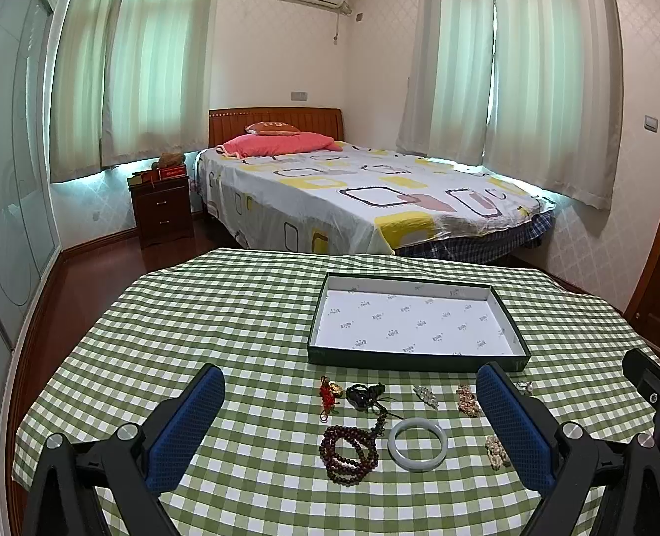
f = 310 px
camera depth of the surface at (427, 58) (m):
1.813
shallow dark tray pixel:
(418, 361)
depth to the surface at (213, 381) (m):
0.103
